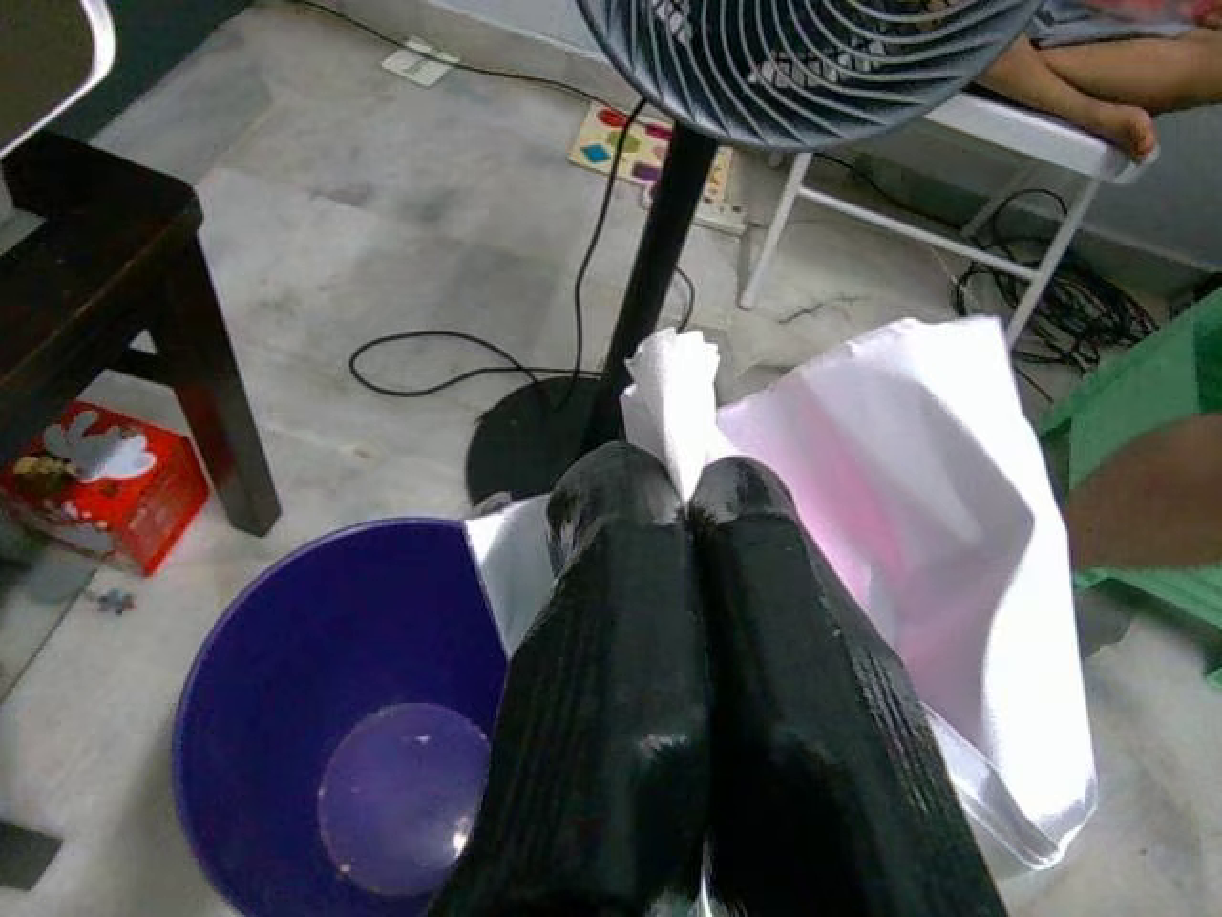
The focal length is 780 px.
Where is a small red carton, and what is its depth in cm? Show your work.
Pixel: (107, 482)
Opposite edges: (72, 547), (135, 421)
Size in pixels = √((135 - 72)² + (547 - 421)²) = 141 px
Physical size ≈ 14.2 cm
Distance from the camera = focal length × physical size / size in pixels = 780 × 14.2 / 141 = 78.6 cm
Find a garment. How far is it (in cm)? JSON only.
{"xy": [1093, 27], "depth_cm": 88.0}
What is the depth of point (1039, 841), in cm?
8.8
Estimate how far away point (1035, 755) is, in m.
0.092
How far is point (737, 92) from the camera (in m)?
0.431
